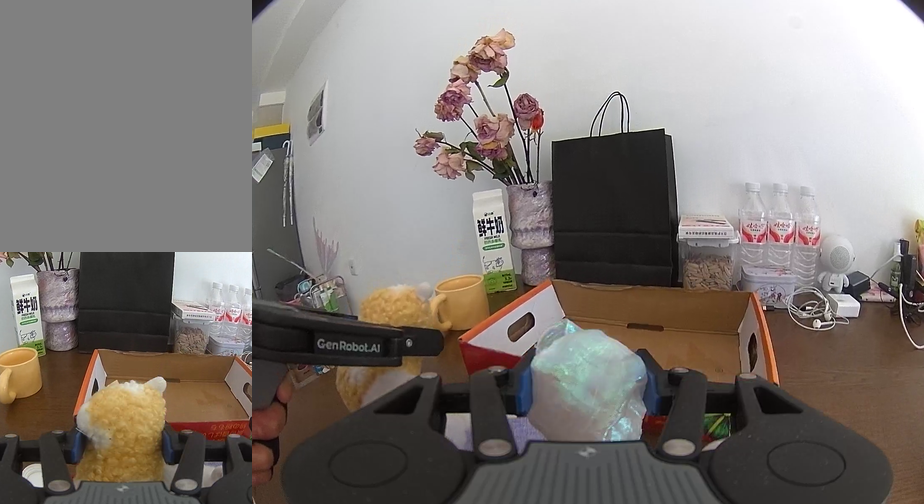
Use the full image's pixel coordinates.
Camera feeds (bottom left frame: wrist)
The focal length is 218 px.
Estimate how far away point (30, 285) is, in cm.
50.6
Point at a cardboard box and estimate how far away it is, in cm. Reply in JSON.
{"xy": [182, 404], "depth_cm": 41.2}
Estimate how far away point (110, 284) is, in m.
0.55
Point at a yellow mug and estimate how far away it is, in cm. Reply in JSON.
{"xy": [19, 375], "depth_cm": 38.6}
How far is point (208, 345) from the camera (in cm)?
62.8
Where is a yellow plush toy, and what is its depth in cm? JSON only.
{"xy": [124, 422], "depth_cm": 10.9}
